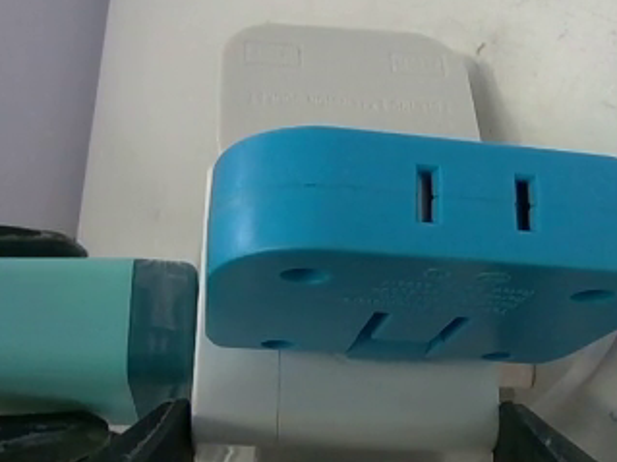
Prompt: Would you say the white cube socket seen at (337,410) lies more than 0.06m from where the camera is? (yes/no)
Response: yes

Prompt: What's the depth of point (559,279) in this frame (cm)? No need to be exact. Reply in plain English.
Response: From the viewpoint of this photo, point (559,279) is 10cm away.

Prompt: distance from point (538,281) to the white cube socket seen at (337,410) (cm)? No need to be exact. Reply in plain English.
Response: In the real scene, point (538,281) and the white cube socket seen at (337,410) are separated by 5cm, point to point.

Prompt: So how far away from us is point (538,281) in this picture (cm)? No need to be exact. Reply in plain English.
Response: The estimated depth of point (538,281) from the camera is 10cm.

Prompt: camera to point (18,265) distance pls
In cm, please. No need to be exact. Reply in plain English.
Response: Point (18,265) lies at roughly 15cm from the camera.

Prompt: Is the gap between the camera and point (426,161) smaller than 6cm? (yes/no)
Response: no

